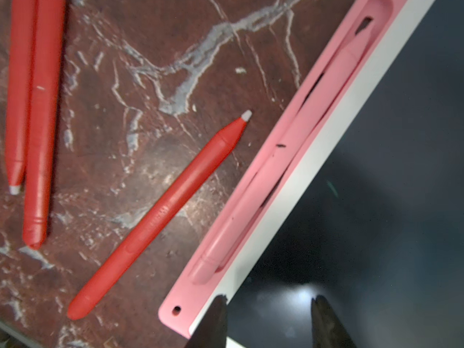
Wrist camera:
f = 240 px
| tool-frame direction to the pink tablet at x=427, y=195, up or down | up |
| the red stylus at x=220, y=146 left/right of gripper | left |
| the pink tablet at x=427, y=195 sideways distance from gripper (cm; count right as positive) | +6.7 |
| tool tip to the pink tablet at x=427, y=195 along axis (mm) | 26 |
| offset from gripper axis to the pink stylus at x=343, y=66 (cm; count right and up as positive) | +2.8, +7.9 |
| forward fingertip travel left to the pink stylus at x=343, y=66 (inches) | 1.5 |
